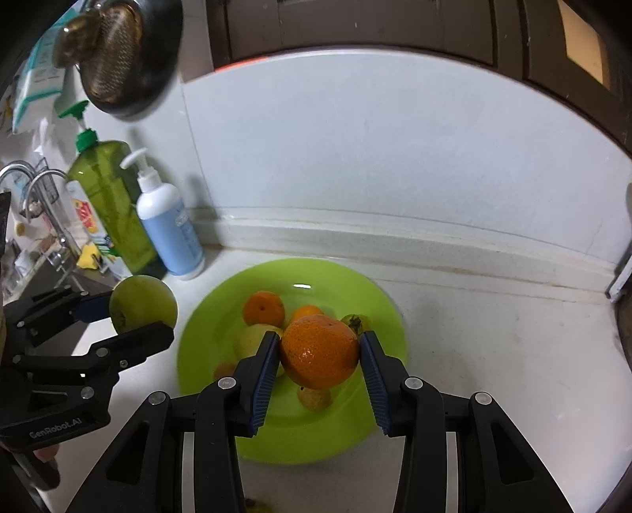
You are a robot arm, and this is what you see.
Query: How far apart are the plate located at (379,308) and the orange located at (320,355) in real space, point to point? Tell me briefly.
Result: Around 14.0 cm, point to point.
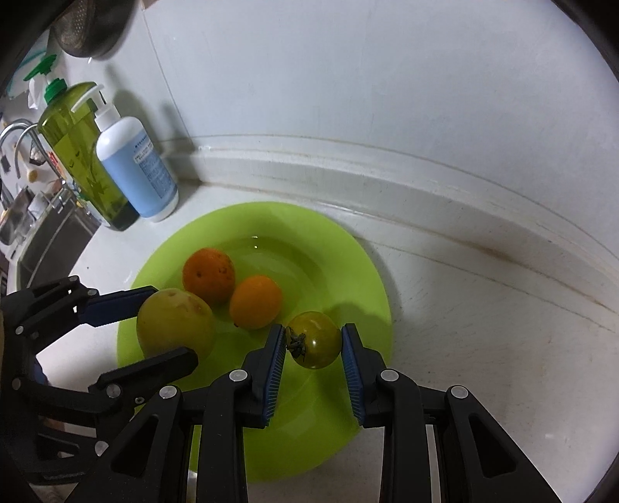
Query: How far apart are the blue pump bottle located at (135,166) and the bench located at (483,329) in real space, point to point? Tell me briefly.
Result: Around 34.5 cm, point to point.
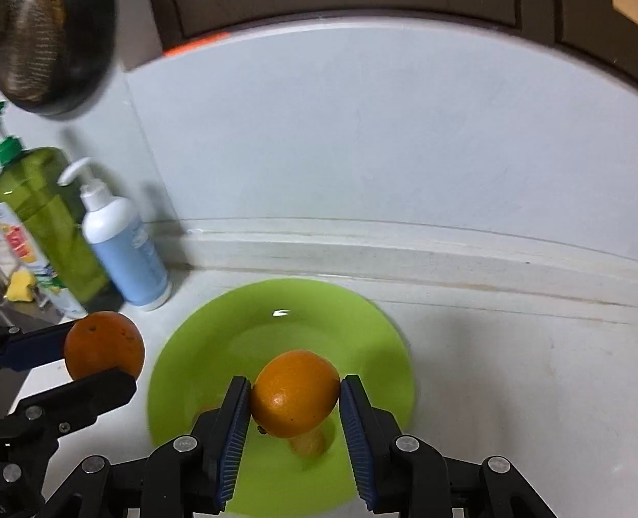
Query: How far apart are the green plate located at (368,336) and the white-blue pump bottle located at (127,254) in real space, point to point? Tell me briefly.
Result: Around 24.1 cm, point to point.
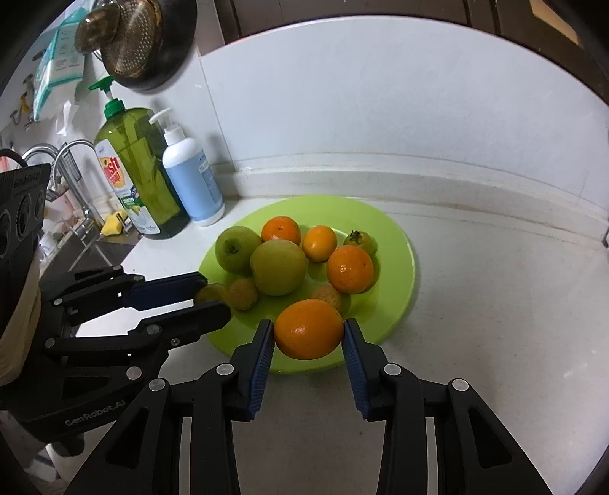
Query: How far apart are the white-and-blue pump bottle located at (192,179) and the green dish soap bottle located at (133,171) in real space, point to point? Tell me briefly.
Result: Around 9.5 cm, point to point.
